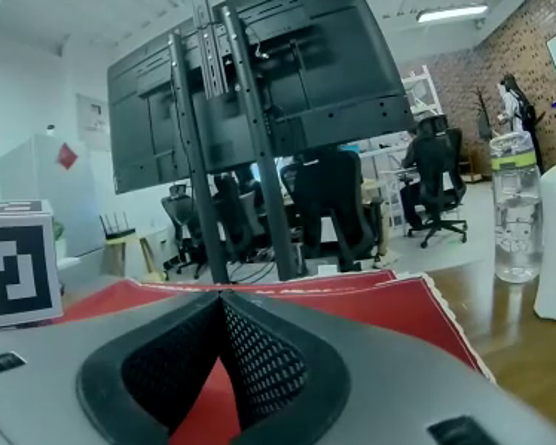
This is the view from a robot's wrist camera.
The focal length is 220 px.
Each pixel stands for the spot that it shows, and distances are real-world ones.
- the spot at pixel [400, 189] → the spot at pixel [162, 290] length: 112 inches
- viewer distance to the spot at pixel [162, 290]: 18 inches
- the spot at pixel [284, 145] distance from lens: 27 inches
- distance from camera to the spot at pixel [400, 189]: 104 inches
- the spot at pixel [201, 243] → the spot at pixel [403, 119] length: 100 inches
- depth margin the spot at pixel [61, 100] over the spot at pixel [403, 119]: 31 inches
